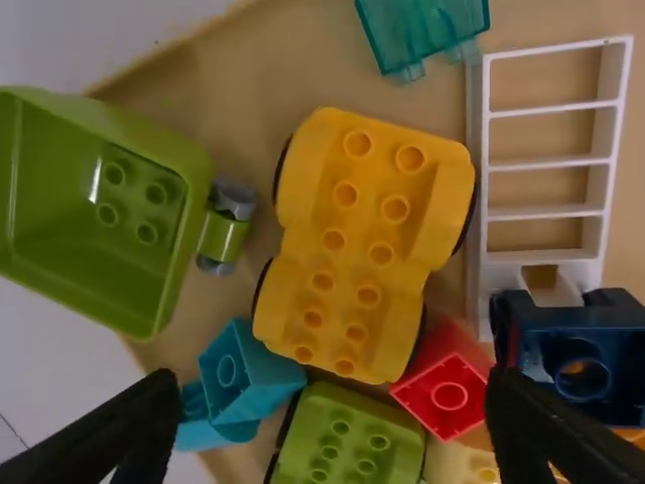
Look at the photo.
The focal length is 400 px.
<question>right shift needed to reach the red block at column 443, row 380?
[1] No
[2] Yes</question>
<answer>[2] Yes</answer>
<question>The dark blue block at column 578, row 353, left of the hand or right of it?
[1] right
[2] left</question>
<answer>[1] right</answer>
<question>How far would the fingers have to move in a straight line to touch the green bin block at column 101, row 212?
[1] 0.047 m
[2] 0.102 m</question>
<answer>[2] 0.102 m</answer>
